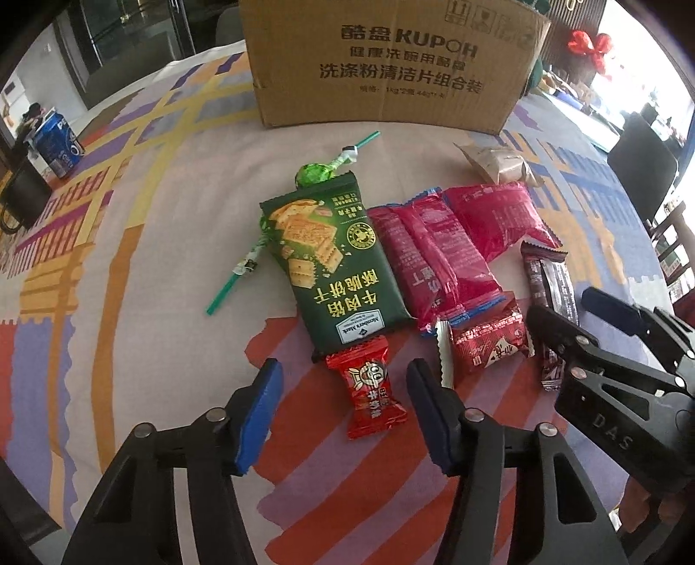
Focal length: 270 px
Question: the depth at the spot at pixel (332, 196)? Answer in millimeters. Return JSON.
Answer: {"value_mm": 128}

Question: how far the spot at pixel (208, 289) from the spot at pixel (351, 414)
Answer in millimeters. Return JSON.
Answer: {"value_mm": 101}

Question: How far would I have to move to get from the spot at pixel (332, 196) to the spot at pixel (346, 260) in a straight line? Answer in millimeters. Return JSON.
Answer: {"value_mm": 36}

Question: Compute the depth of the spot at pixel (208, 289) in camera coordinates. Answer in millimeters. Return JSON.
Answer: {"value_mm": 137}

